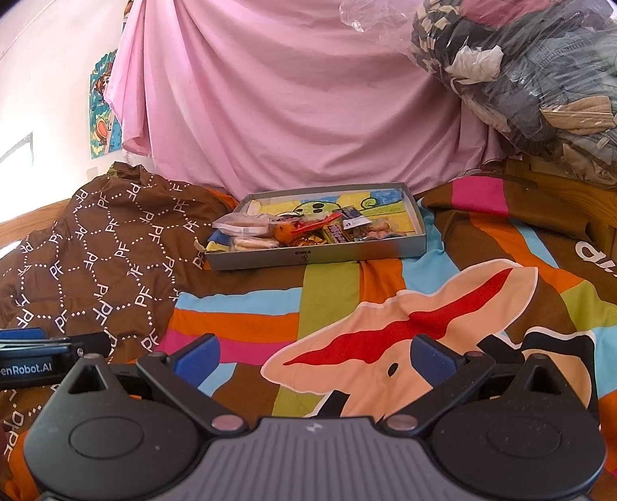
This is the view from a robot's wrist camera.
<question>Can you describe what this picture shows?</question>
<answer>A black gripper reaches over a bed with a colorful cartoon-patterned cover, where a shallow grey-edged box of assorted items sits in front of a pink cloth.</answer>
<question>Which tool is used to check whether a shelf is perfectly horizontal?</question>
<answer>A spirit level</answer>
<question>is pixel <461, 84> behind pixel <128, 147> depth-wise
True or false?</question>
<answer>False</answer>
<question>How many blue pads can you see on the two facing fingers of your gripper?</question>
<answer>Two</answer>
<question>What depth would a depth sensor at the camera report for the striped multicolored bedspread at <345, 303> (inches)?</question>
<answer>14.7 inches.</answer>
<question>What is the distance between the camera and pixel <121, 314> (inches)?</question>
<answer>Close to 14.3 inches.</answer>
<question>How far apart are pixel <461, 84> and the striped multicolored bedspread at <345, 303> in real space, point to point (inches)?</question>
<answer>Straight line: 17.2 inches.</answer>
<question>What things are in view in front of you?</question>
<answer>A colorful bedspread, a shallow box of packaged items, a hanging pink cloth, and a clear plastic bag stuffed with fabric.</answer>
